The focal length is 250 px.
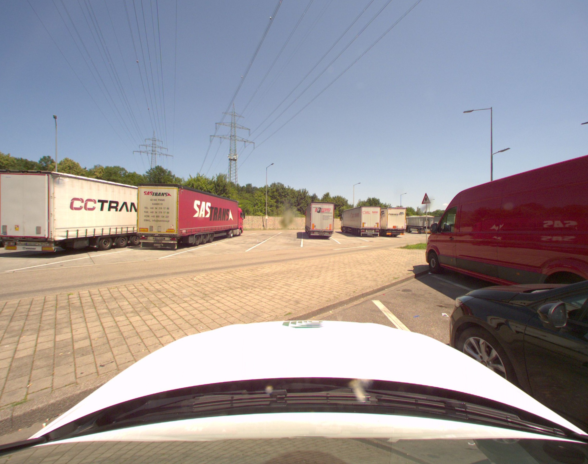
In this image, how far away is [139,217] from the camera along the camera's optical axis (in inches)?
603

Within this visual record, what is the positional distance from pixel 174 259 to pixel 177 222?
397cm

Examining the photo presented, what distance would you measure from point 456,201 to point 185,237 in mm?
15573

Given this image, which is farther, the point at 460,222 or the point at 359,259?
the point at 359,259

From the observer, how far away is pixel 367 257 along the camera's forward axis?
1096 cm

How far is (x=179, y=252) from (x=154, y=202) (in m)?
3.55

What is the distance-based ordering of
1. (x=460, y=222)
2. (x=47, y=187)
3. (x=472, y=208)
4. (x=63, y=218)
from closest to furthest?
(x=472, y=208) < (x=460, y=222) < (x=47, y=187) < (x=63, y=218)

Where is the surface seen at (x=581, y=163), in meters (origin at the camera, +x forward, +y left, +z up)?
(3.49, -4.17, 0.98)

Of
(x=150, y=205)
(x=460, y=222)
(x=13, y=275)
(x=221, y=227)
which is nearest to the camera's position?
(x=460, y=222)

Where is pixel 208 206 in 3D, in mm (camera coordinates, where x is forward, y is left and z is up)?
(19757, 6795, 2031)

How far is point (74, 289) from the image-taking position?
6.07 m

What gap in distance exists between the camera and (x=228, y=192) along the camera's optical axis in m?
46.0

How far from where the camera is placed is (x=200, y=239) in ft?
62.0

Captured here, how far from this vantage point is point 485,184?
5.58m

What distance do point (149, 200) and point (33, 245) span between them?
214 inches

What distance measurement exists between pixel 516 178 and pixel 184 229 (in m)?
16.0

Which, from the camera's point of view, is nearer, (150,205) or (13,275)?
(13,275)

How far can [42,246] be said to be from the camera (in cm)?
1208

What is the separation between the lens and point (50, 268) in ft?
32.0

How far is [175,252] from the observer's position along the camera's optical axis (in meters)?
14.9

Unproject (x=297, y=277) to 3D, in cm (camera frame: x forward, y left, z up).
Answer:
(681, -10, -124)

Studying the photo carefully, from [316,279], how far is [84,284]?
608 centimetres

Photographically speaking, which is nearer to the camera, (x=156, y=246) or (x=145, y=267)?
(x=145, y=267)
